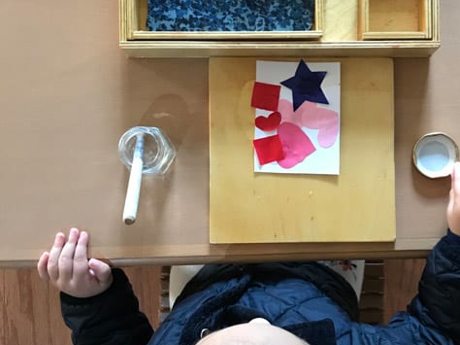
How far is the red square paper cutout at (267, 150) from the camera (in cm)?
76.8
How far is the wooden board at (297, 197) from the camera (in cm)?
77.1
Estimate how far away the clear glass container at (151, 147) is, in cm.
76.2
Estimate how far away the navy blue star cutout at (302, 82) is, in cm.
77.6
